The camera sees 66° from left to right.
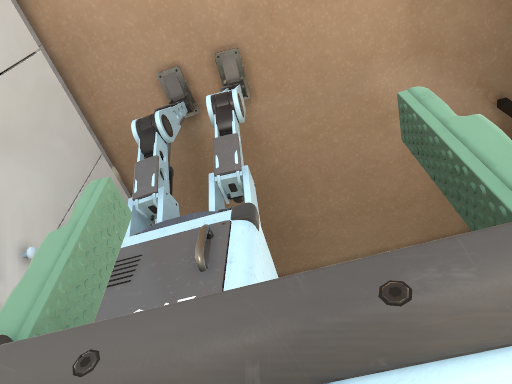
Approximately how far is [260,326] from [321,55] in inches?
59.84

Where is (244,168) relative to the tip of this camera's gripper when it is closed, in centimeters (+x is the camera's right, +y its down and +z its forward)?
(-2.6, -4.1, 74.9)

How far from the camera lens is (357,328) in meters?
0.06

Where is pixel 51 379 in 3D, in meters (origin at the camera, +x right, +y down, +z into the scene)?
(-0.033, 0.030, 0.064)

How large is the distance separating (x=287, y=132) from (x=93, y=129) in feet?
2.59

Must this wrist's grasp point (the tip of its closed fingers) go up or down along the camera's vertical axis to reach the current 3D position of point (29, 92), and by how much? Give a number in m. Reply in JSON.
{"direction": "up", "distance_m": 0.283}

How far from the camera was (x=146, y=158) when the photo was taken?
1002 millimetres

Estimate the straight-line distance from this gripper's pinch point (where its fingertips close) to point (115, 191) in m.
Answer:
0.06

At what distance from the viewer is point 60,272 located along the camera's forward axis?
111 millimetres

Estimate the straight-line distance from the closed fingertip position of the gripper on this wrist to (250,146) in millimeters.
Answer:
1523

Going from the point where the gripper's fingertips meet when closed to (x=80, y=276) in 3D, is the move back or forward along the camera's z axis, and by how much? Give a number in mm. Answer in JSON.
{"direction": "back", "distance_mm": 34}

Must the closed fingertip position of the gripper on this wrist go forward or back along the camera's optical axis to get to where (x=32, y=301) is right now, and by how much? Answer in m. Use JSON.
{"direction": "back", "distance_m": 0.050}

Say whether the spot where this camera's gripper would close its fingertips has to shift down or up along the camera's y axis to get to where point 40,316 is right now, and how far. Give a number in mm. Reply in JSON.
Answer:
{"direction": "down", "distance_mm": 44}

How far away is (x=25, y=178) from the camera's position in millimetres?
1058

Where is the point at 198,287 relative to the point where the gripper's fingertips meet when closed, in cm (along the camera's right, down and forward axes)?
(-7.5, 13.8, 36.4)

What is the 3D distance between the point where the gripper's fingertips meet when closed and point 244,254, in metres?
0.43

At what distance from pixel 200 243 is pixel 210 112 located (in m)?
0.57

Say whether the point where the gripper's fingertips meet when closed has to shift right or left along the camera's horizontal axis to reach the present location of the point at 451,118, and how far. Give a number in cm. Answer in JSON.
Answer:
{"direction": "right", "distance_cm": 5.7}

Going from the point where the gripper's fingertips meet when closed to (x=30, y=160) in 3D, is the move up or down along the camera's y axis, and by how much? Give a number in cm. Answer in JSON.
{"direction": "up", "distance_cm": 7.5}

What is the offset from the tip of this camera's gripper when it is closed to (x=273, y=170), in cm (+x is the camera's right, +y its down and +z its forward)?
(7.8, -8.1, 158.3)
